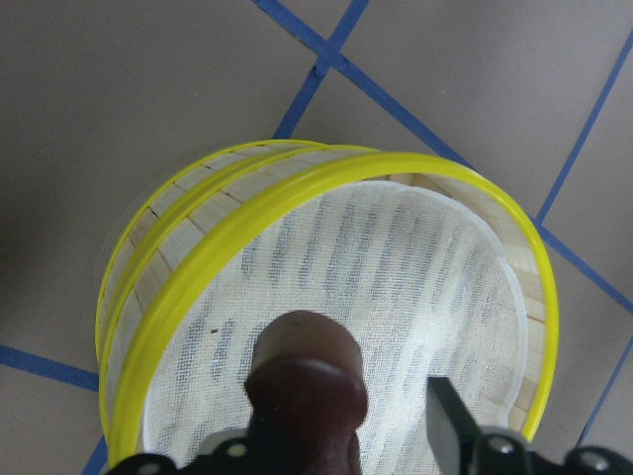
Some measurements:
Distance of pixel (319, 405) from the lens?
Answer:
Close to 127 millimetres.
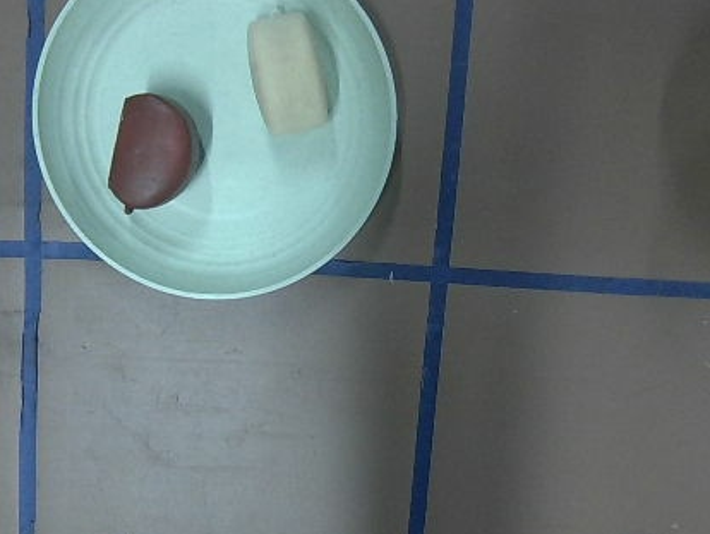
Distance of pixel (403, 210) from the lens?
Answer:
Close to 469 millimetres.
